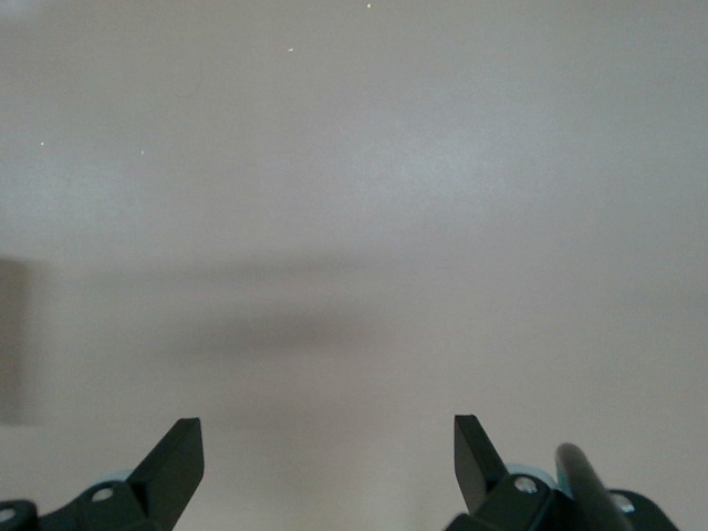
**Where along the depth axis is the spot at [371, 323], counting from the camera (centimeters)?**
60.2 cm or so.

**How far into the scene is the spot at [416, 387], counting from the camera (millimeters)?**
Its depth is about 613 mm.

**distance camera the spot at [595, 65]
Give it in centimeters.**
It's about 54.8 cm away.

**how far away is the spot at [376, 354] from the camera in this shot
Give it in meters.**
Around 0.608 m.

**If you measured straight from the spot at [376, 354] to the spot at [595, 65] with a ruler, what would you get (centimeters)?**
~48.0 cm

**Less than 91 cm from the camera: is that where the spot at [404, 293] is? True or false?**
True.

